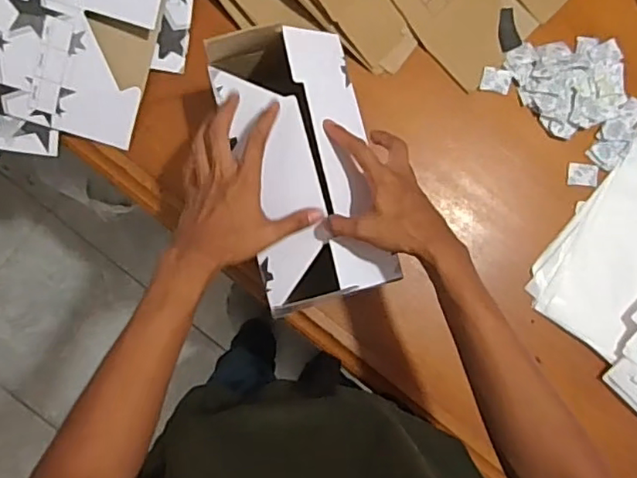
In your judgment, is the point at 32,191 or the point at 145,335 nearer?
the point at 145,335

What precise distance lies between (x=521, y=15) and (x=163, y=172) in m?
0.513

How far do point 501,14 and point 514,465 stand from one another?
0.569 metres

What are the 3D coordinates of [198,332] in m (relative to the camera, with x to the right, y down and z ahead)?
(-0.303, 0.237, 1.464)

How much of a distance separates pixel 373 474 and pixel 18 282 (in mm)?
1367

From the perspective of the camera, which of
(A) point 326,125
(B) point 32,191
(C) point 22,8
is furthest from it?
(B) point 32,191

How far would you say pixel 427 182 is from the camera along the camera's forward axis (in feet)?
2.428

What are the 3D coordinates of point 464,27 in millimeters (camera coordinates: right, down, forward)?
(192, -276, 755)

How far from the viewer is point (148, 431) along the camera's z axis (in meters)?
0.460

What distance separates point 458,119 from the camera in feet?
2.509

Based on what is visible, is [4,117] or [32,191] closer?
[4,117]

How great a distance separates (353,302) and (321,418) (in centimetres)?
27.9

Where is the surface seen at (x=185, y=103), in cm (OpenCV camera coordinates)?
(-16.6, -17.0, 73.2)

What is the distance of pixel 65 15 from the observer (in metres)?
0.685

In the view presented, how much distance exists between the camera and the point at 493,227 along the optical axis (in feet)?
2.469

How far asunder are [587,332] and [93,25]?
718 millimetres

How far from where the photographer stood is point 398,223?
1.737 ft

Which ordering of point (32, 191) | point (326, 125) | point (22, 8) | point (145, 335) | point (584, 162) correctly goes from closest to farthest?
point (145, 335) → point (326, 125) → point (22, 8) → point (584, 162) → point (32, 191)

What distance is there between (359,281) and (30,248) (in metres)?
1.174

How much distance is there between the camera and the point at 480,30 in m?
0.757

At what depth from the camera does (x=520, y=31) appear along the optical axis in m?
0.768

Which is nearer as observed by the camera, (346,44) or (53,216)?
(346,44)

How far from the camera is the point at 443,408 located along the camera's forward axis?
0.730 meters
